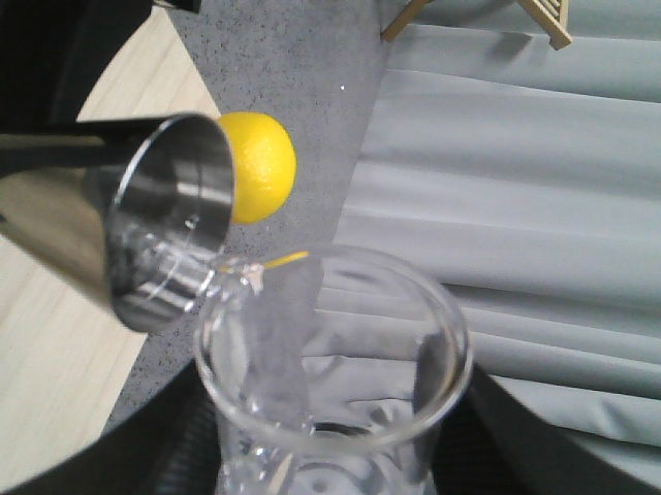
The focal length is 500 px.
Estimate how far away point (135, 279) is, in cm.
10.5
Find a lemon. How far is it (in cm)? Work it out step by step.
Pixel: (260, 143)
Opposite edges: (253, 113), (268, 216)
Apparent size = sqrt((268 - 253)^2 + (216 - 113)^2) = 104 px
Real size ≈ 6.5 cm
Distance = focal length * real size / apparent size = 500 * 6.5 / 104 = 31.2 cm
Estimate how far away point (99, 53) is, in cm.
12.4
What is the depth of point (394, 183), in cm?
74.6
